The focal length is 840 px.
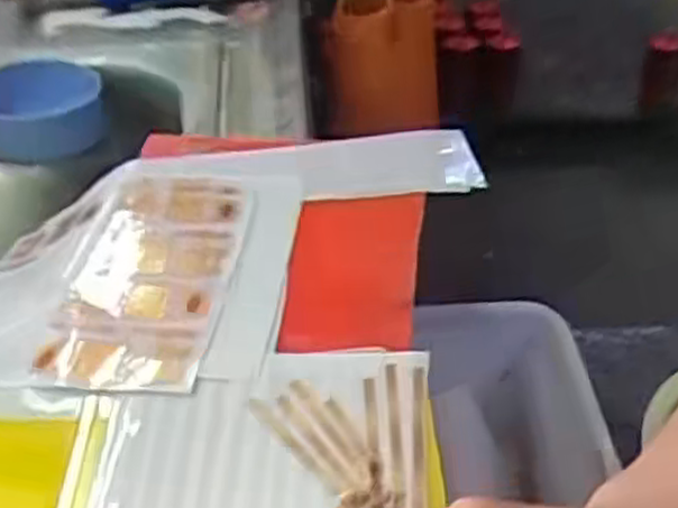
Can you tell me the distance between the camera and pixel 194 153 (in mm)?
658

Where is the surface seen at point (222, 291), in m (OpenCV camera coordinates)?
(-0.072, 0.023, 0.525)

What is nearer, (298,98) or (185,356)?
(185,356)

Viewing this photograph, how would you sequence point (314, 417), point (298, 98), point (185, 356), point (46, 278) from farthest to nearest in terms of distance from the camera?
point (298, 98) → point (46, 278) → point (185, 356) → point (314, 417)

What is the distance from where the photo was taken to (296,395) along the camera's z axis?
445 millimetres

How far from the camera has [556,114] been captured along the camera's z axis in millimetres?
2098

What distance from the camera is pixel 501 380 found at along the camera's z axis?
120.5 centimetres

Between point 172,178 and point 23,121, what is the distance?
205mm

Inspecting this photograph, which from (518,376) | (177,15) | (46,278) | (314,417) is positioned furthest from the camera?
(518,376)

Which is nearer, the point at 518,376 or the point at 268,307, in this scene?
the point at 268,307

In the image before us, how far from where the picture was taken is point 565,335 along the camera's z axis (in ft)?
3.942

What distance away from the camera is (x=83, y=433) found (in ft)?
1.429

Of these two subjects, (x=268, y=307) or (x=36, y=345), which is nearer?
(x=36, y=345)

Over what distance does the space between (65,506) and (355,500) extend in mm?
139

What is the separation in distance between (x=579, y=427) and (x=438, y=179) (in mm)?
661

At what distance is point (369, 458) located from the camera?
408 mm

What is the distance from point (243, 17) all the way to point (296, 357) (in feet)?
1.743

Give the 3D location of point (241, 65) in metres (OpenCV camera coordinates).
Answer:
(-0.086, -0.169, 0.771)

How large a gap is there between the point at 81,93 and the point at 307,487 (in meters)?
0.505

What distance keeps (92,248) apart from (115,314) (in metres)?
0.080

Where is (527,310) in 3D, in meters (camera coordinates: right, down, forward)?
(0.270, 0.080, 1.178)

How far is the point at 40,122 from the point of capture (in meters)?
0.750

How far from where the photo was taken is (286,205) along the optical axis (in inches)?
25.63
